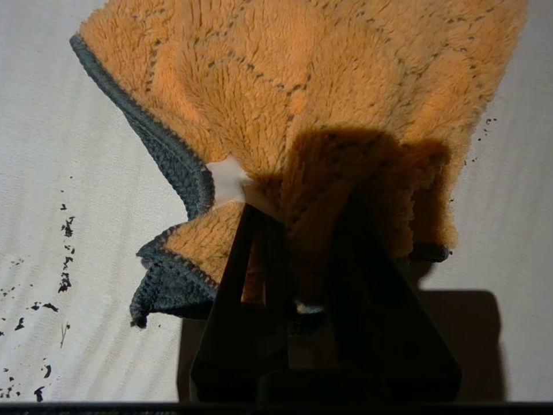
What's the as-the-crow-flies distance from the cloth at pixel (303, 98) to the surface at (440, 275)?
Approximately 3.4 inches.

Report the point-to-point distance between the surface at (39, 232) and the surface at (452, 151).
Estimated: 6.2 inches.

What distance separates the surface at (165, 112) from the surface at (492, 227)?
Close to 4.9 inches.

